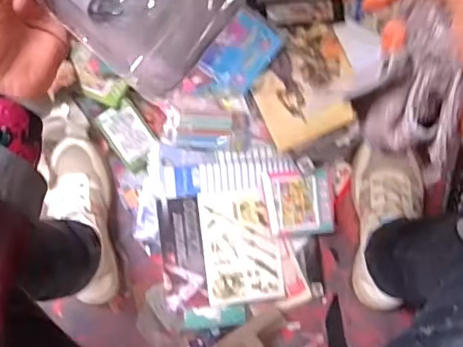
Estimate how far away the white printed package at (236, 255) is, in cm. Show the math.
Endpoints: (236, 191), (248, 303)
Real size: about 16.1 cm
Apparent size = sqrt((248 - 236)^2 + (303 - 191)^2) = 113 px
Focal length: about 540 px
Distance from the camera = focal length * real size / apparent size = 540 * 16.1 / 113 = 76.9 cm
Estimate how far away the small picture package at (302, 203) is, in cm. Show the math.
Endpoints: (265, 199), (333, 199)
Real size: about 9.7 cm
Apparent size = 333 - 265 = 68 px
Distance from the camera = focal length * real size / apparent size = 540 * 9.7 / 68 = 77.0 cm
